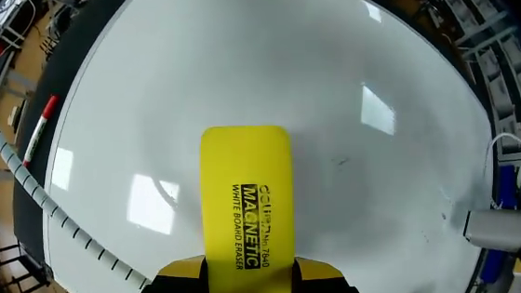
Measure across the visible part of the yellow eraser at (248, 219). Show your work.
Actual size ≈ 4.4 cm
Edge pixels: (203, 222), (293, 218)
Apparent size = √((293 − 203)² + (222 − 218)²) = 90 px
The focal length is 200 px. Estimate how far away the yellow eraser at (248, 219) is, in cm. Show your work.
Distance = focal length × actual size ÷ apparent size = 200 × 4.4 ÷ 90 = 9.8 cm
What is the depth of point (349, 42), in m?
0.179
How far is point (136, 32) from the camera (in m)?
0.168
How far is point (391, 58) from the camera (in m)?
0.182
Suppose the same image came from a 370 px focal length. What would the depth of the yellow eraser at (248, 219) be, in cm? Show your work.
Distance = focal length × actual size ÷ apparent size = 370 × 4.4 ÷ 90 = 18.1 cm
